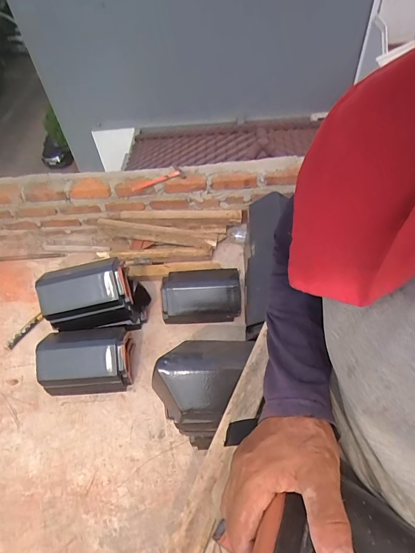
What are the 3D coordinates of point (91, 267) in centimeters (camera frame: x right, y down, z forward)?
(-47.3, -3.6, 141.1)

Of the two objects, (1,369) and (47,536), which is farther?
(1,369)

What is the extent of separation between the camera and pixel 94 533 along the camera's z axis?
43.03 inches

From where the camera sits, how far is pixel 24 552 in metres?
1.066

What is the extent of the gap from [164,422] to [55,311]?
598mm

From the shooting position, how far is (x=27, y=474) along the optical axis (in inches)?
47.67

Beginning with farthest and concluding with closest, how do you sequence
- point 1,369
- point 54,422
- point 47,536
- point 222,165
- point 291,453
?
point 222,165, point 1,369, point 54,422, point 47,536, point 291,453

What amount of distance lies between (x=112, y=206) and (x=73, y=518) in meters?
1.349

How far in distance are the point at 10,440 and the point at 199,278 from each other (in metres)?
0.975

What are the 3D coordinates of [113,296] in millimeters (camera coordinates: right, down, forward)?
(-370, 79, 1353)

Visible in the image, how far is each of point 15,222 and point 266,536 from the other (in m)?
1.996

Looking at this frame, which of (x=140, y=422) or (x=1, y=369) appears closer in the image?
(x=140, y=422)

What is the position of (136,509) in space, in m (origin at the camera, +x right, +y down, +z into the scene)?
(-0.239, 0.789, 1.132)

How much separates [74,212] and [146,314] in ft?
2.348

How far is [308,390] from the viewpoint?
28.9 centimetres

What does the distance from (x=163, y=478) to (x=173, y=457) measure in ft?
0.246

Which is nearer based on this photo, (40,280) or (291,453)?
(291,453)

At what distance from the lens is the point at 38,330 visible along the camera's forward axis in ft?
5.184

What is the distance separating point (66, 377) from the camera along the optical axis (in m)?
1.292

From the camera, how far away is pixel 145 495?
3.800ft

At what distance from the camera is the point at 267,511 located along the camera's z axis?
0.809 feet

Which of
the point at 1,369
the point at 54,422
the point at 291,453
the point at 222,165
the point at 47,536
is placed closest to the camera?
the point at 291,453

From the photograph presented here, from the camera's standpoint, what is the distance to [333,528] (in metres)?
0.218
